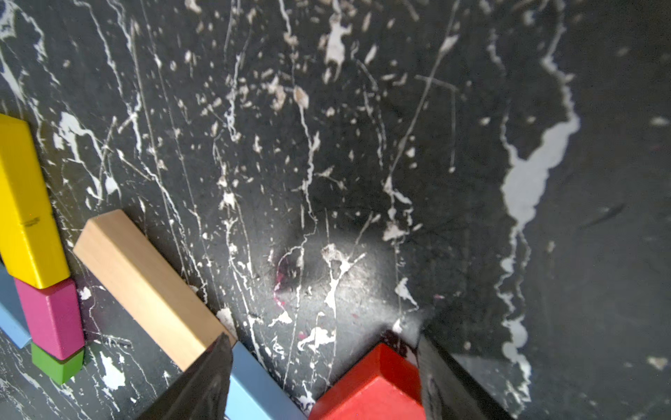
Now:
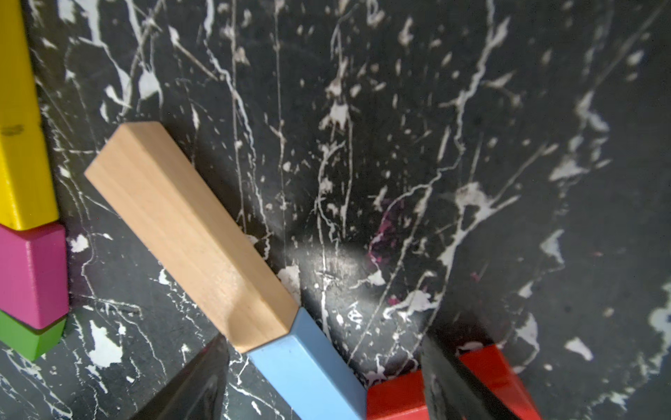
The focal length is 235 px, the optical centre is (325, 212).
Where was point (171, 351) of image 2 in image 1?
[157, 377]
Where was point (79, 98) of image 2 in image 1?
[72, 195]
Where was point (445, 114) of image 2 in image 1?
[297, 196]
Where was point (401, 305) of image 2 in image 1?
[308, 339]
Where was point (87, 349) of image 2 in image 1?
[101, 374]
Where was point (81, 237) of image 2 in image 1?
[85, 289]
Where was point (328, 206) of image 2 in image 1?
[238, 263]
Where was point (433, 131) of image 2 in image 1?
[292, 208]
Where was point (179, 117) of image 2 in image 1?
[132, 205]
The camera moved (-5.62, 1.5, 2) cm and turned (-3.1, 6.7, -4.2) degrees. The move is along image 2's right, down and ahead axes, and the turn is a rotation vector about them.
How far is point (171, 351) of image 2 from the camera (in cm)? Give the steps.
In image 1: (157, 377)
Lens distortion: small, but non-square pixels can throw off triangulation
Depth by eye ≈ 13.7 cm
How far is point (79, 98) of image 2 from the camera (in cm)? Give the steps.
In image 1: (72, 195)
Lens distortion: small
Corrected for the turn = (72, 195) rotated by (3.1, -6.7, 4.2) degrees = (4, 156)
Disparity in x = 4 - 79 = -75 px
Pixels from centre = 4 - 325 = -321 px
Depth = (focal length · move right - pixels from centre · move ahead) / disparity = (235 · (-5.62) - (-321) · 2) / (-75) = (-1320.7 - (-642)) / (-75) = -678.7 / (-75) = 9.0 cm
